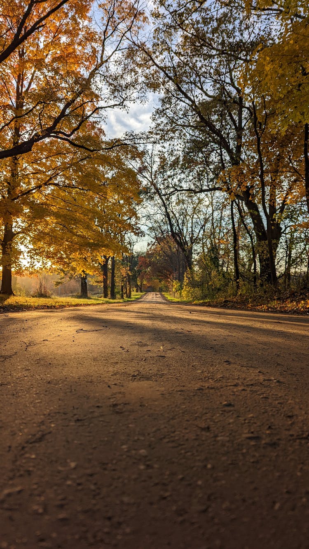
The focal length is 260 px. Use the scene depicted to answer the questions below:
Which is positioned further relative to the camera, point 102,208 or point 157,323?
point 102,208

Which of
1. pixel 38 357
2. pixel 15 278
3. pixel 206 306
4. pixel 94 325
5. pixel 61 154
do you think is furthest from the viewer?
pixel 15 278

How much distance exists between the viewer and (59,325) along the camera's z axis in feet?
13.3

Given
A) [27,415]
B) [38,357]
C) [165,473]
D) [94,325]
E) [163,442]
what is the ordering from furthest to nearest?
1. [94,325]
2. [38,357]
3. [27,415]
4. [163,442]
5. [165,473]

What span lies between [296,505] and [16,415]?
1121mm

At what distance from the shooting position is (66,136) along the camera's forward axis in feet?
29.8

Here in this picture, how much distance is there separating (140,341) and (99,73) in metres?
10.3

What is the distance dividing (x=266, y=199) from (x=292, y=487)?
1080cm

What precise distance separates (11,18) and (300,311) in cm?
1184

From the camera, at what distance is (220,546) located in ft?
1.83

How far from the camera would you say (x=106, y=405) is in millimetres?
1249

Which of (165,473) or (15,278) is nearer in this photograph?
(165,473)

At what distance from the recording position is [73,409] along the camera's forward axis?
1208 mm

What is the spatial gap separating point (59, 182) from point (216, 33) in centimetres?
794

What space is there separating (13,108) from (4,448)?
34.6 feet

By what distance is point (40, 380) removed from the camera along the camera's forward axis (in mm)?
1598

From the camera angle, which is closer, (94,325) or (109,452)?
(109,452)

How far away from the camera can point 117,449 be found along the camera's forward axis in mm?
909

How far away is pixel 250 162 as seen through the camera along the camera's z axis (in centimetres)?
986

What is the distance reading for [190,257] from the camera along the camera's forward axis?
84.2 ft

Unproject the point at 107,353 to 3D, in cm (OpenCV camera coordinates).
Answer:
(-41, 69, 222)

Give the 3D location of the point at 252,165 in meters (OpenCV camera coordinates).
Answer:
(3.69, -4.12, 9.64)

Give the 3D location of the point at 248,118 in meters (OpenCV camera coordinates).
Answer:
(4.22, -7.01, 11.51)
